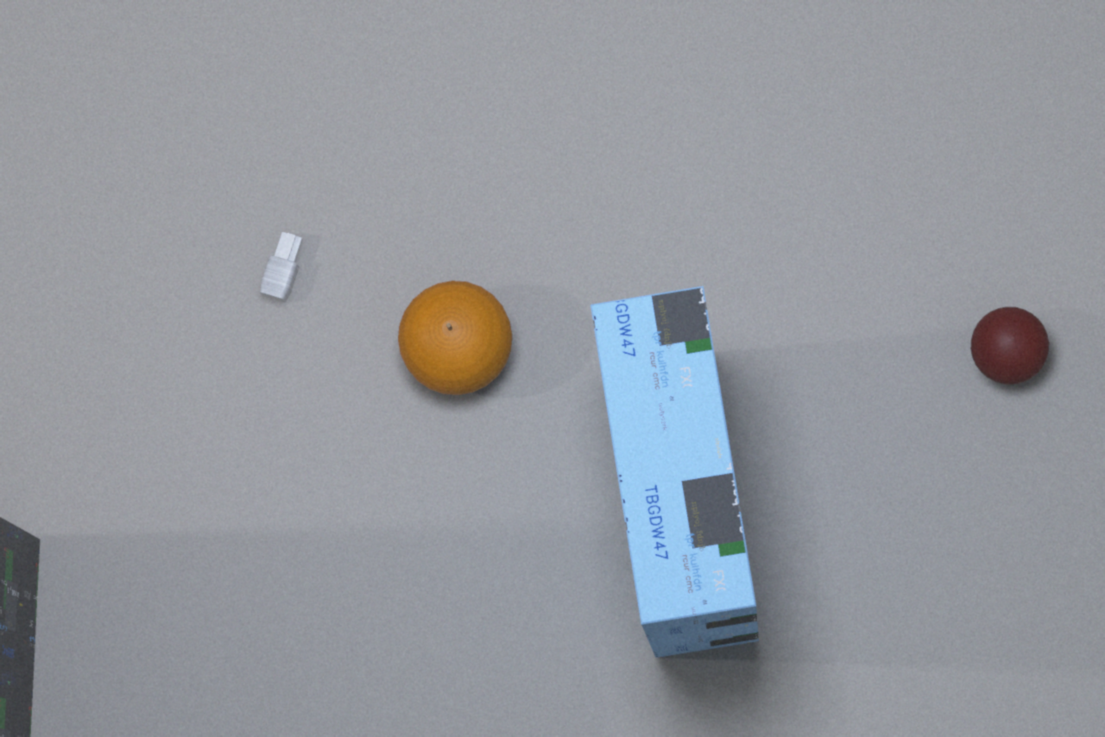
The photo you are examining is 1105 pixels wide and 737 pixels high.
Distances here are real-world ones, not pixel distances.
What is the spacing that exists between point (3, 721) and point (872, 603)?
476mm

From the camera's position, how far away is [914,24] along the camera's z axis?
1964 mm

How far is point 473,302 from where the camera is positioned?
1.900m

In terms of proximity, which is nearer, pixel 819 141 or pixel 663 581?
pixel 663 581

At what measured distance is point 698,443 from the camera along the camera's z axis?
68.26 inches

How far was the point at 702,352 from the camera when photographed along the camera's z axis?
5.713 ft

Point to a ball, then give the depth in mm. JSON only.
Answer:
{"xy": [1009, 345], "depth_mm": 1888}

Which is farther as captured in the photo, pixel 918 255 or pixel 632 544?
pixel 918 255

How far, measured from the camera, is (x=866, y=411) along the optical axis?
6.331ft

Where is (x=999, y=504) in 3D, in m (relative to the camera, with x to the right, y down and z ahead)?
(0.246, 0.075, 1.916)

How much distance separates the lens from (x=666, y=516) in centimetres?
172.9

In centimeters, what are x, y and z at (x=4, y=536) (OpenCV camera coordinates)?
(-29.3, 9.0, 185.9)

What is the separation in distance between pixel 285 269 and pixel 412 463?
13.0 cm

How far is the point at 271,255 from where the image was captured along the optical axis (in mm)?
1952

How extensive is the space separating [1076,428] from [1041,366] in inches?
1.78

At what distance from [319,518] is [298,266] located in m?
0.143

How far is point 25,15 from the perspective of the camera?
6.560 feet
